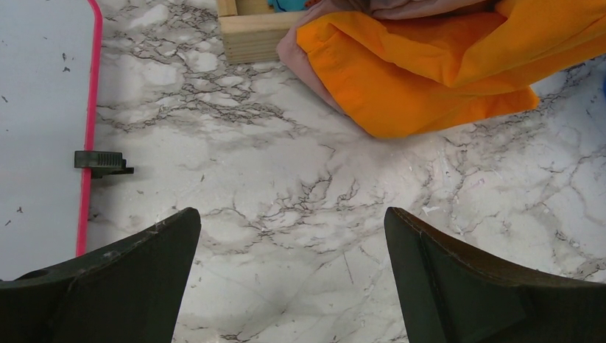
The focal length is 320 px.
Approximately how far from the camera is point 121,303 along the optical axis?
8.6cm

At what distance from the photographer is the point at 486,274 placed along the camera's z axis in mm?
71

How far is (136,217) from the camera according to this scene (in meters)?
0.283

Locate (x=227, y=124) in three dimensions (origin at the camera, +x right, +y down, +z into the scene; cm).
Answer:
(-7.3, -4.5, 30.8)

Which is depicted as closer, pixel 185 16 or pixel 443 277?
pixel 443 277

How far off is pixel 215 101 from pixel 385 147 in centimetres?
17.4

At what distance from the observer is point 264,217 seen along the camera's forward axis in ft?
0.966

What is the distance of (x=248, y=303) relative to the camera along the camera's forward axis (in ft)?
0.913

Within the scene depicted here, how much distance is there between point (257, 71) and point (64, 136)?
6.82 inches

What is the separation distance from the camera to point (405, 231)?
0.120 m

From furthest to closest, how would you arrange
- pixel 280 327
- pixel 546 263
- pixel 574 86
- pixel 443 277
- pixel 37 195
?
pixel 574 86, pixel 546 263, pixel 280 327, pixel 37 195, pixel 443 277

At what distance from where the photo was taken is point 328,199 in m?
0.304

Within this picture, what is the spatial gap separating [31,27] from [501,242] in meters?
0.442

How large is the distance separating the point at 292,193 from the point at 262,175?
3.3 cm

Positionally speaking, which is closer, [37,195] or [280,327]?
[37,195]

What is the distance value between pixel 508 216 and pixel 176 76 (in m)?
0.362

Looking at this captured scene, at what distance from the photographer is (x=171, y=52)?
12.47 inches

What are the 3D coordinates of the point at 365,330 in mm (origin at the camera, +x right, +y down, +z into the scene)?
(56, 144, 284)

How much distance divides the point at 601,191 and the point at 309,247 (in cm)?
32.6

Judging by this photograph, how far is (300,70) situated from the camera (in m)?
0.285

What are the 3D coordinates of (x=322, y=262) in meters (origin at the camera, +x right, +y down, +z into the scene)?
(0.018, 0.084, 0.292)

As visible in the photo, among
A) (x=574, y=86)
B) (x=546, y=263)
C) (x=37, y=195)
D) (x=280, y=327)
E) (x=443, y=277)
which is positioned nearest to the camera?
(x=443, y=277)

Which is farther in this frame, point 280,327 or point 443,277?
point 280,327
